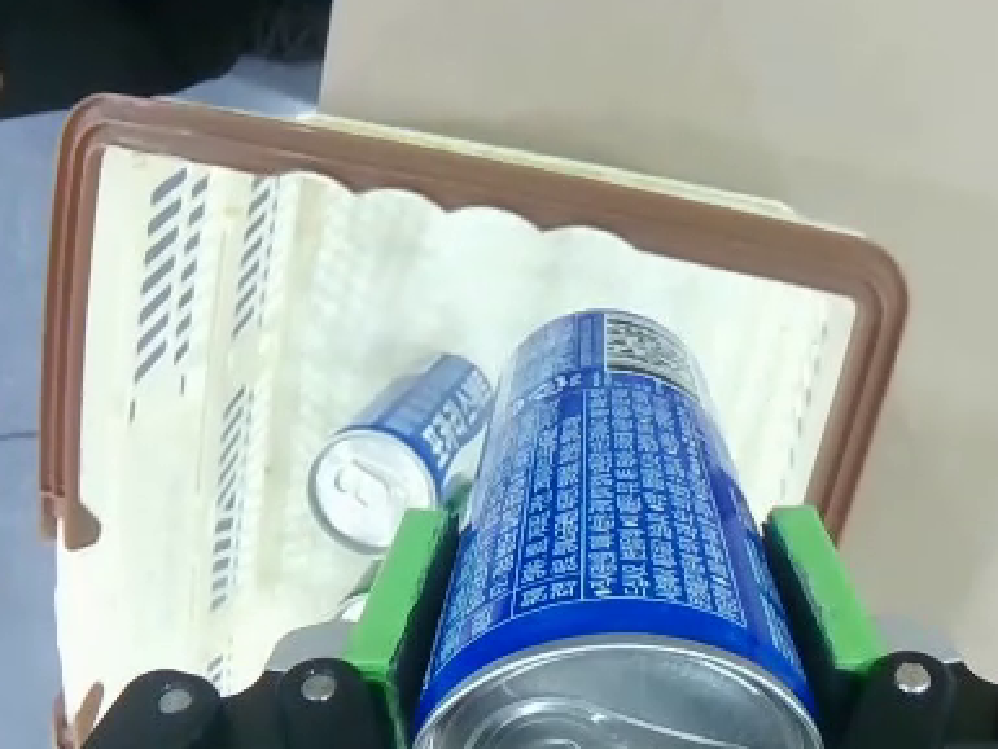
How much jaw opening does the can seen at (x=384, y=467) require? 0.045 m
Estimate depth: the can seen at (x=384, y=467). 0.340 m
